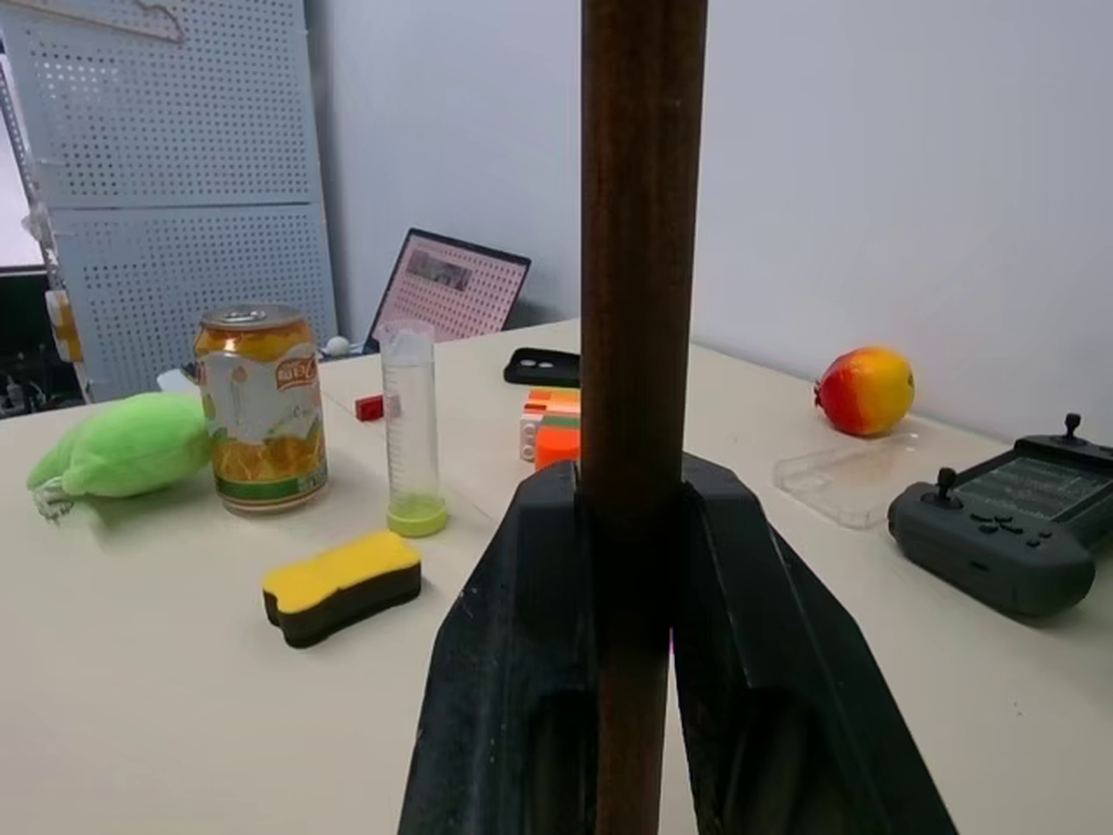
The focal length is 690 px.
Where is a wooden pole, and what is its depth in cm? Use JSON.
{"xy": [644, 44], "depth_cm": 6.6}
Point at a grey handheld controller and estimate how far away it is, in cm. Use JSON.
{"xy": [1006, 529], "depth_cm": 34.2}
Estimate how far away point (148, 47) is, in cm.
109.7
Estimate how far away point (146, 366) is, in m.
1.262
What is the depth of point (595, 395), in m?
0.078
